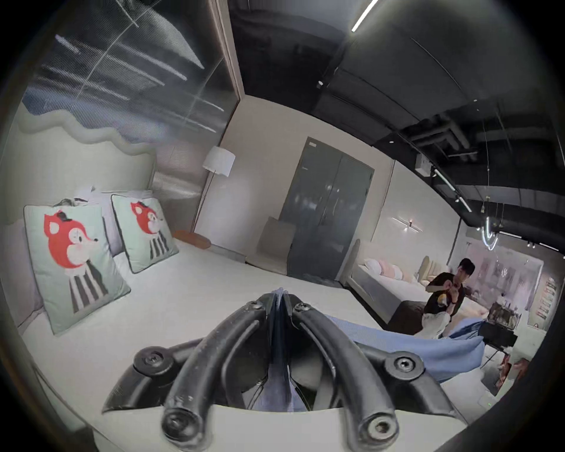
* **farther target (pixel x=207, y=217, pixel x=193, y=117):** pixel x=207, y=217
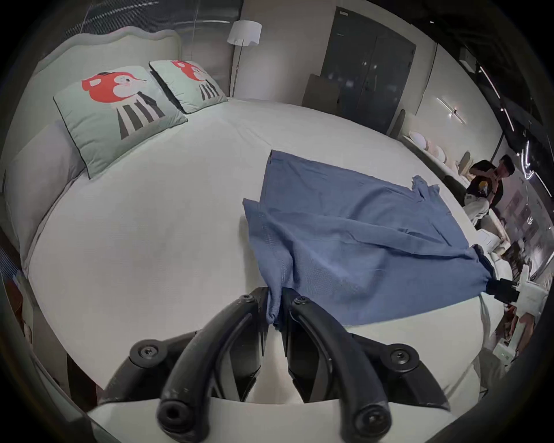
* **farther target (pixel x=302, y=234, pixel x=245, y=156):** pixel x=245, y=156
